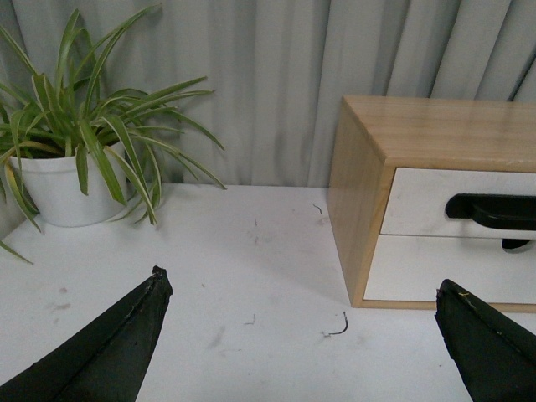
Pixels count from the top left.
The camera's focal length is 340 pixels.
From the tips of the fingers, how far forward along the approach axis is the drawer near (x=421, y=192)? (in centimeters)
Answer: 22.1 cm
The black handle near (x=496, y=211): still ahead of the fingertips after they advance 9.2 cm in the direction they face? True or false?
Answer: true
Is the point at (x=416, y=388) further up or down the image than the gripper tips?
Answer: down
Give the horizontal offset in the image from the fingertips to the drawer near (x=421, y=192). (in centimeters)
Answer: right by 14.7 cm
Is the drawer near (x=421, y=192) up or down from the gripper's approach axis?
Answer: down
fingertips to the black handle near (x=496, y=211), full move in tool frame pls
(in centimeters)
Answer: right by 21.9 cm, down by 10.1 cm, forward by 20.6 cm
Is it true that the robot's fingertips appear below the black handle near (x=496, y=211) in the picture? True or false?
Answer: true
